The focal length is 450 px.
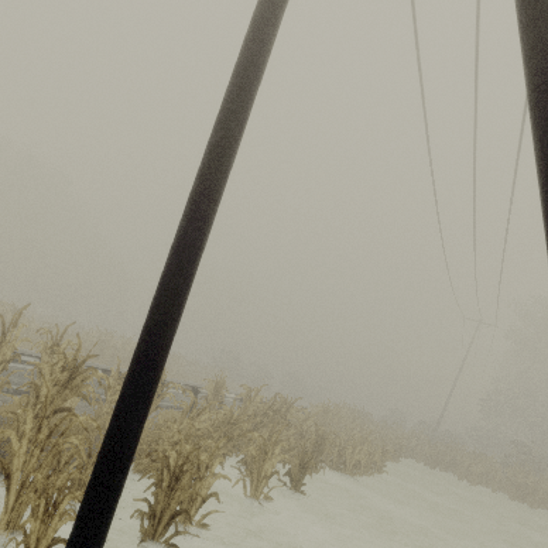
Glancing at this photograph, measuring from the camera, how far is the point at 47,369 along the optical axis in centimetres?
602

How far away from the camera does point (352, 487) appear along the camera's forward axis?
50.7 ft

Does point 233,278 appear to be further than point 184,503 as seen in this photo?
Yes

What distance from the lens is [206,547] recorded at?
658 centimetres

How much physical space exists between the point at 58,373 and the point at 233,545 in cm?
408

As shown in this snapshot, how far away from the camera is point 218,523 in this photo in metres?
7.87

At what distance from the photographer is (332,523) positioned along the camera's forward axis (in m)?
10.3

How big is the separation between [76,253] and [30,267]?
6889mm

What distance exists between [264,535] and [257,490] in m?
0.83

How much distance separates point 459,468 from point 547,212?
26.4 meters

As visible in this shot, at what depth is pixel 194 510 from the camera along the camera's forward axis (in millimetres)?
5951

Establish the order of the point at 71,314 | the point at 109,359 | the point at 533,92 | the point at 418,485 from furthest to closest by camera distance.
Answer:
the point at 71,314 → the point at 109,359 → the point at 418,485 → the point at 533,92

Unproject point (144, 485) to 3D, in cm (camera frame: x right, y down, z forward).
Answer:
(-243, 395, 782)

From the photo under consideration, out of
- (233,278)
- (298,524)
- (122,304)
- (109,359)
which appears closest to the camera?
(298,524)

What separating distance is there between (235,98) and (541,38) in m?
2.15

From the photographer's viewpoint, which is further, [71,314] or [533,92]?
[71,314]

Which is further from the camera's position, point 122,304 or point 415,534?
point 122,304

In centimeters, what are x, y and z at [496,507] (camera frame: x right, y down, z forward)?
(1044, 1115, 2104)
